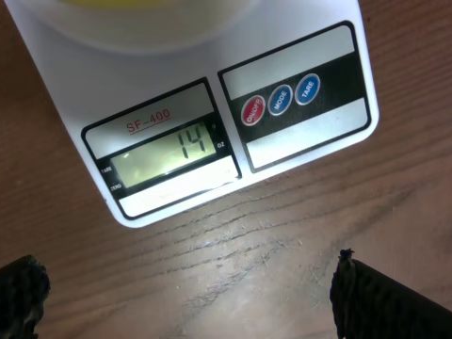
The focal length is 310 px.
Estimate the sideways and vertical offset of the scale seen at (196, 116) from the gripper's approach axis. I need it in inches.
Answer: 0.1 in to the right, then 1.1 in up
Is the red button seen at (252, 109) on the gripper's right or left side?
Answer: right
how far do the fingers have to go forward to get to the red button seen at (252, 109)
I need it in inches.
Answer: around 3.2 in
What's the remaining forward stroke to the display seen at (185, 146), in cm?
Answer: around 7.6 cm
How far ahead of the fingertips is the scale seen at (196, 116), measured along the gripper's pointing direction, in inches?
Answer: around 3.1 in
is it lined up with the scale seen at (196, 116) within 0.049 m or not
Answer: yes
